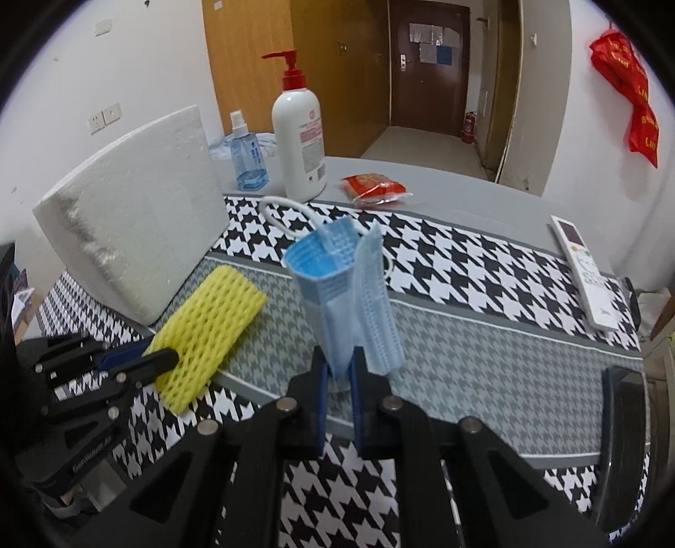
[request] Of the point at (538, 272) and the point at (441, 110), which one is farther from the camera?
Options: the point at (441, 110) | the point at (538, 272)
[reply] the point at (441, 110)
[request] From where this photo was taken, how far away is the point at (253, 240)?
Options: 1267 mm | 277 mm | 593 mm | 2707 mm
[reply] 277 mm
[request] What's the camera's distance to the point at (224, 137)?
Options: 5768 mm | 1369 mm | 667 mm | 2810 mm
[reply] 1369 mm
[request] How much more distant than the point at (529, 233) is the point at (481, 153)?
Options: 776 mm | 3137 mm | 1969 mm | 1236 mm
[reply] 1969 mm
